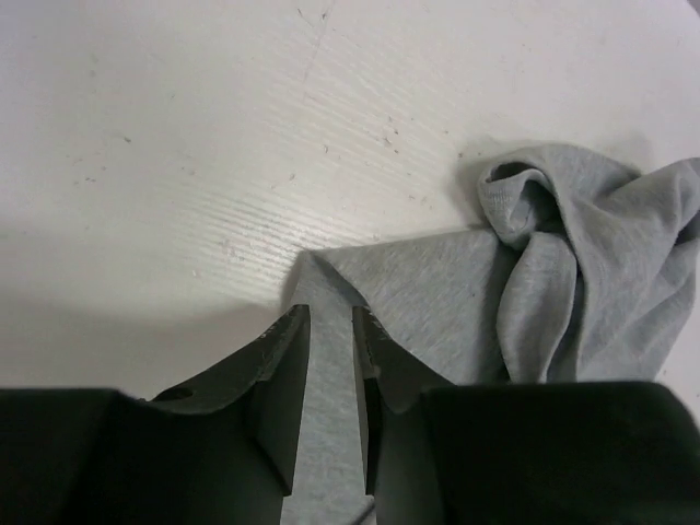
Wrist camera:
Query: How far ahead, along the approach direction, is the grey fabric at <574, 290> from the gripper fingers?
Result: The forward distance from the fingertips along the approach axis to the grey fabric at <574, 290> is 1.8 inches.
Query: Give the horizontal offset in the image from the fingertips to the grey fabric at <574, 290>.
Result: To be in line with the grey fabric at <574, 290>, the fingertips should slide 4.8 inches right.
